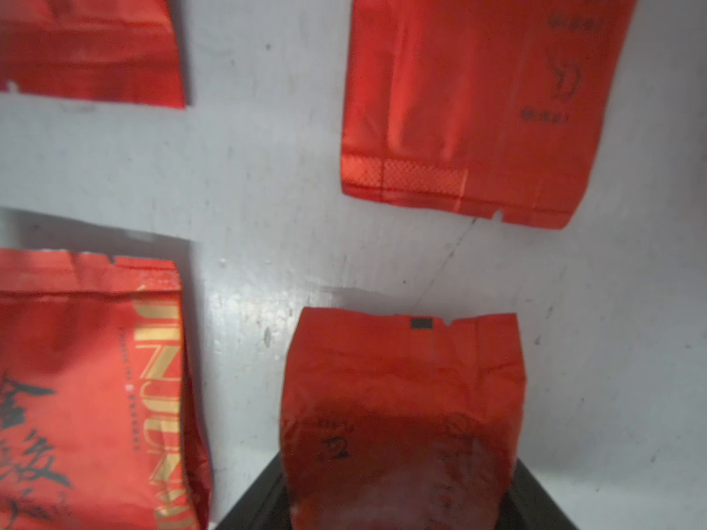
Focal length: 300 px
**Question:** Along the viewing direction, how far away is the red tea packet at column 66, row 390?
**Answer:** Around 8.1 cm.

**Question:** Please estimate how far point column 684, row 243 lies from the red tea packet at column 66, row 390.
**Answer:** Approximately 16.4 cm.

**Question:** how much further is point column 131, row 247 than point column 442, row 128 from the cam
**Answer:** 2.0 cm more distance.

**Question:** How far does the camera sit from point column 602, row 211?
**Answer:** 7.1 cm.

**Question:** Using depth, how far is point column 598, row 288 from point column 602, row 211?
**Answer:** My estimate is 1.9 cm.

